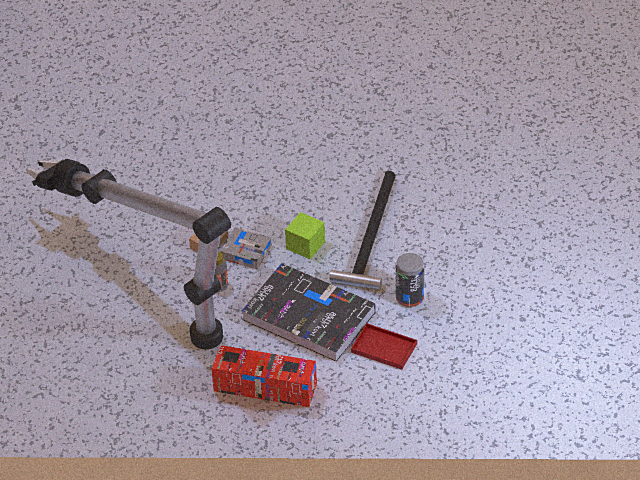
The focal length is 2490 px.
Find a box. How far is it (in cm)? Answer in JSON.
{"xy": [246, 248], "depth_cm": 539.8}
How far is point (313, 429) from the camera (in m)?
5.075
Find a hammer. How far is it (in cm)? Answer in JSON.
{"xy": [367, 243], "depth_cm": 539.9}
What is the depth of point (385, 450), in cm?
503.2
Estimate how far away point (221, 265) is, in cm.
530.0
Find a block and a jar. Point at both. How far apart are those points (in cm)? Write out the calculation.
Block: pixel (305, 235), depth ≈ 537.0 cm
Jar: pixel (409, 280), depth ≈ 523.4 cm
Difference across the image ≈ 23.9 cm
Depth difference = 537.0 − 523.4 = 13.6 cm
Straight-line distance = √(difference across the image² + depth difference²) = √(23.9² + 13.6²) = 27.5 cm
